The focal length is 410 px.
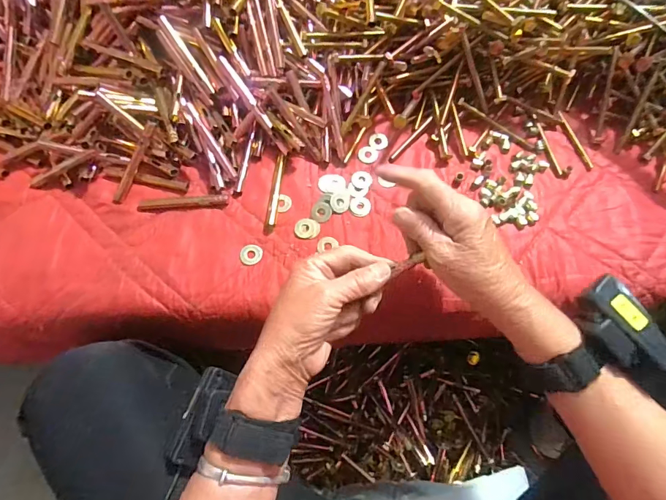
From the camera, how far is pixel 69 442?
1.070ft

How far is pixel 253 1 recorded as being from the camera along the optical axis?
0.433 meters

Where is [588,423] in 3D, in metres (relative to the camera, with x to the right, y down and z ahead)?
(0.180, 0.121, 0.285)

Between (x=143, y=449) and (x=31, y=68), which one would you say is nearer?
(x=143, y=449)

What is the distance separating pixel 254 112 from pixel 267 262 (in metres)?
0.160

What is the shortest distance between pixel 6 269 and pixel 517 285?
46.4 centimetres

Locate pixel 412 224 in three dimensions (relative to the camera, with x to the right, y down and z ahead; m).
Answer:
(0.064, -0.021, 0.321)

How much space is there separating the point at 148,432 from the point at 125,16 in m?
0.406

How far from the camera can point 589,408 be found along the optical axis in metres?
0.280

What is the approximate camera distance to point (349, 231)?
428 mm

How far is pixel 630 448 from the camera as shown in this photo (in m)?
0.265

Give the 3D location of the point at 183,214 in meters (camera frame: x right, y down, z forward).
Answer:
(-0.154, -0.038, 0.434)

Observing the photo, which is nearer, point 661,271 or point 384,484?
point 661,271

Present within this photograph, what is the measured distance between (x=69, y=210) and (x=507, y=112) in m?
0.496

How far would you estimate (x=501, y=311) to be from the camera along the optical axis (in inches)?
11.67

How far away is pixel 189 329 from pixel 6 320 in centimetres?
17.2

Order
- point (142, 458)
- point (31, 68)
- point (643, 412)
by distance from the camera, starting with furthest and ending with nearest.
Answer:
point (31, 68) > point (142, 458) > point (643, 412)

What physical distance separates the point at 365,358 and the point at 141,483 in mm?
354

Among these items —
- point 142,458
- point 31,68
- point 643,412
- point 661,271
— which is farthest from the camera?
point 31,68

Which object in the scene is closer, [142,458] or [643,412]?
[643,412]

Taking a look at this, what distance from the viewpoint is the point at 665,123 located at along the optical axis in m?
0.447

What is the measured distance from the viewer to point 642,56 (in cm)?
42.8

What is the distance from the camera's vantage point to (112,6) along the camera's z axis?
0.417 m
